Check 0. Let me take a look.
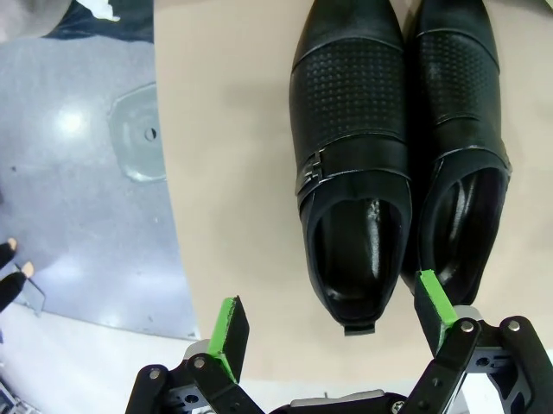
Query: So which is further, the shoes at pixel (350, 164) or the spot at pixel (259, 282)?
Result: The spot at pixel (259, 282).
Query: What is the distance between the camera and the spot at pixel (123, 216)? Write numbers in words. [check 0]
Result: One hundred thirty-four centimetres.
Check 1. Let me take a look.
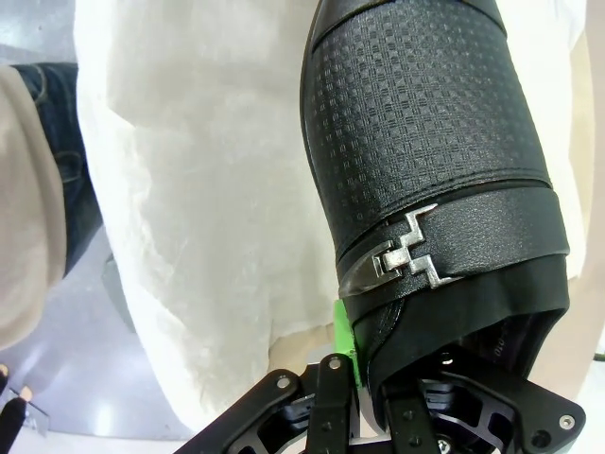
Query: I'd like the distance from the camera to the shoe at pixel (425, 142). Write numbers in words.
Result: Ten centimetres.
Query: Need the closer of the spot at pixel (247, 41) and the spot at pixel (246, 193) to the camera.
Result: The spot at pixel (247, 41).
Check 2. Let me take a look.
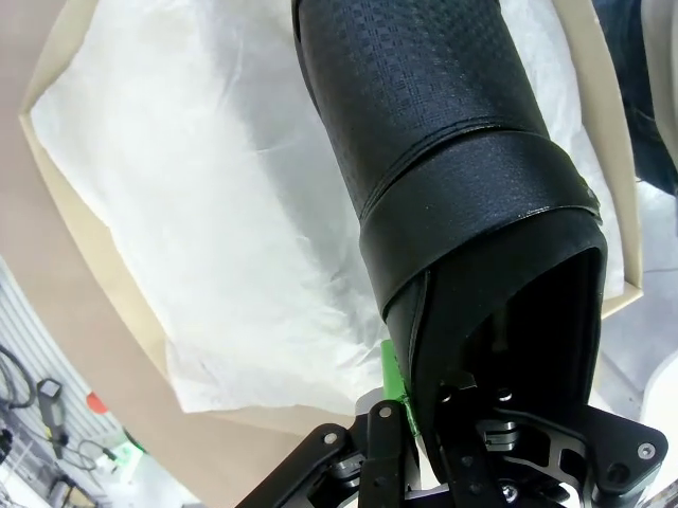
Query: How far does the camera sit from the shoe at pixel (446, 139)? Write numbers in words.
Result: Nine centimetres.
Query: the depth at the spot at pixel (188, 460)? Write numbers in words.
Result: Forty-six centimetres.
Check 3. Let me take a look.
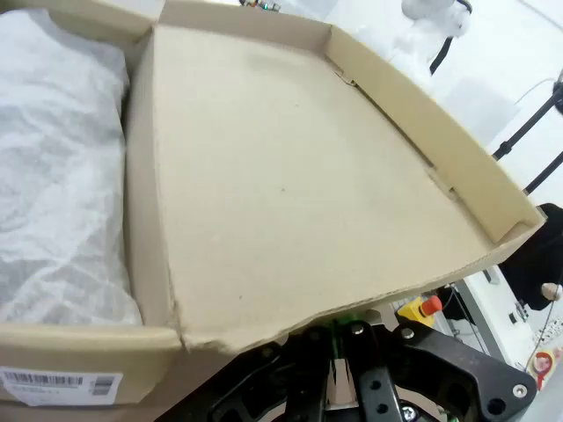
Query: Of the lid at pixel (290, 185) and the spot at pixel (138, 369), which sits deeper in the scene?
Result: The lid at pixel (290, 185).
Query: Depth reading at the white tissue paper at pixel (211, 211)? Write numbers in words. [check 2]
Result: Twenty-two centimetres.
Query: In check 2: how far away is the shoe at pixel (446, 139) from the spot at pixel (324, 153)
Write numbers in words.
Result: Eleven centimetres.
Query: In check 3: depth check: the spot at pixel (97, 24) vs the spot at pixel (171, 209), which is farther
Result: The spot at pixel (97, 24).
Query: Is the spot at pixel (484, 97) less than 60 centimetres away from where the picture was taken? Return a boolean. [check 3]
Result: False
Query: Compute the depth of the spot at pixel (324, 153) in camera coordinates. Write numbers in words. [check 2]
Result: Nineteen centimetres.
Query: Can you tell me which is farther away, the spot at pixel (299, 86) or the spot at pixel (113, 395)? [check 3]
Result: The spot at pixel (299, 86).
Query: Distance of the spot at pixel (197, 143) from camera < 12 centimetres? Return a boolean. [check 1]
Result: False
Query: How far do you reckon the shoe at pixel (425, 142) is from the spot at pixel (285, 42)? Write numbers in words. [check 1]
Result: Twenty centimetres.
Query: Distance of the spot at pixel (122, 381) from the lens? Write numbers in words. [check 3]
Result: Eleven centimetres.
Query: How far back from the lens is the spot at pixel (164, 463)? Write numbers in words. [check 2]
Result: Forty-six centimetres.
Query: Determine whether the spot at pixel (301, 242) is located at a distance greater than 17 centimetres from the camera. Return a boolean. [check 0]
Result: True
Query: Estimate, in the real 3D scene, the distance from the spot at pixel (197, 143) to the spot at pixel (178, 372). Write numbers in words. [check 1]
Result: Fifteen centimetres.
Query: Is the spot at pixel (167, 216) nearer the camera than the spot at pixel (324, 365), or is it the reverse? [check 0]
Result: The spot at pixel (324, 365).
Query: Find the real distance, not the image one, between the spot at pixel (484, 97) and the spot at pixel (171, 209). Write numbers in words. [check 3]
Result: One hundred forty-one centimetres.
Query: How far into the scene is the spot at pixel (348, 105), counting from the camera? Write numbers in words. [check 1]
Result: Eleven centimetres.
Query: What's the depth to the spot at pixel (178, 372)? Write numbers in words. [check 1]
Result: Twenty centimetres.
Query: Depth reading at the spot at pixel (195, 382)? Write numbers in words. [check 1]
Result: Twenty centimetres.
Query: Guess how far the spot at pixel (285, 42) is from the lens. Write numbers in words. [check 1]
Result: Twenty-four centimetres.
